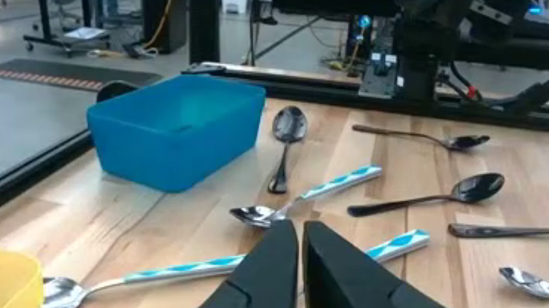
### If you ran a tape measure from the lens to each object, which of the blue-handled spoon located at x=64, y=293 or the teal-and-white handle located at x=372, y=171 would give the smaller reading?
The blue-handled spoon.

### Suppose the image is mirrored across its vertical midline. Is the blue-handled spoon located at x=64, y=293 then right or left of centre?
Right.

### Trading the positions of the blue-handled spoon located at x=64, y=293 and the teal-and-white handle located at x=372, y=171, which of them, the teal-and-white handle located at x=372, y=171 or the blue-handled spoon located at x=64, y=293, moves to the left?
The teal-and-white handle.

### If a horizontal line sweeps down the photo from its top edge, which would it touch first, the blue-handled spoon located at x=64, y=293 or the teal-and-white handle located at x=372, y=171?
The teal-and-white handle.

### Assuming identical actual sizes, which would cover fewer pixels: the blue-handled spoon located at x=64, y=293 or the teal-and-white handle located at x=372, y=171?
The teal-and-white handle.

